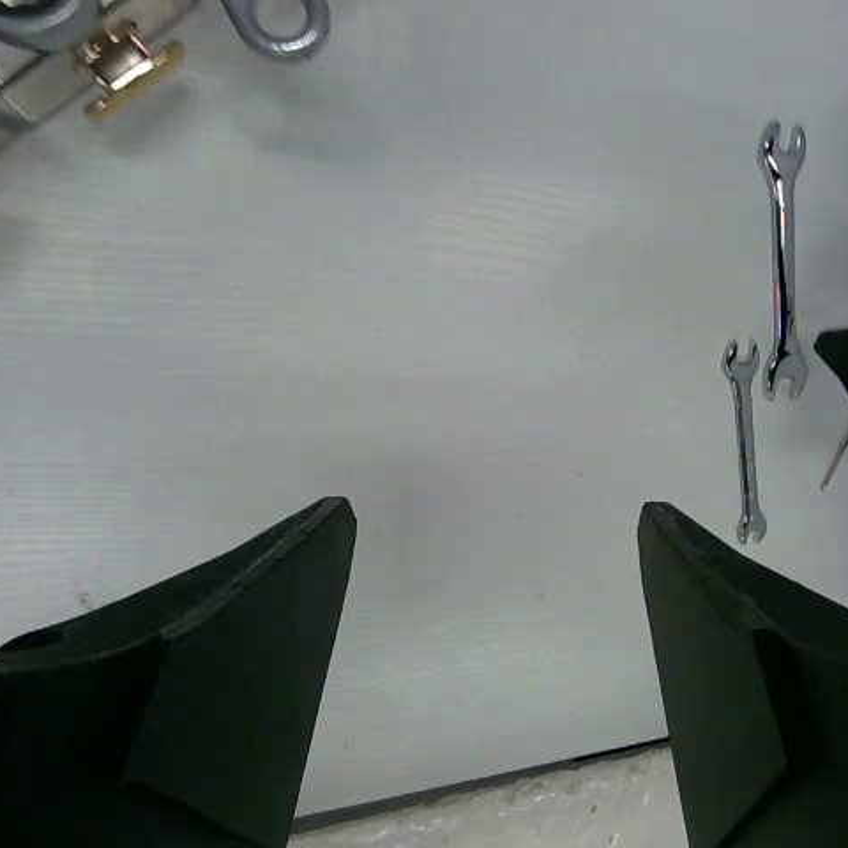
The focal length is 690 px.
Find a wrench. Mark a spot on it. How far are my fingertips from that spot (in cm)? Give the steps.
Where the fingertips would meet: pixel (494, 514), depth ≈ 14.9 cm
Wrench: pixel (779, 163), depth ≈ 36.8 cm
Forward = object depth - fingertip depth = 36.8 - 14.9 = 21.9 cm
Right of the fingertips ≈ 14.5 cm
Down from the fingertips ≈ -16.3 cm
Distance = √(forward² + right² + down²) = √(21.9² + 14.5² + (-16.3)²) = 30.9 cm
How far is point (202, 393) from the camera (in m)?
0.29
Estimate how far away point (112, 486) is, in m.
0.28
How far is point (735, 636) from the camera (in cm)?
8.5
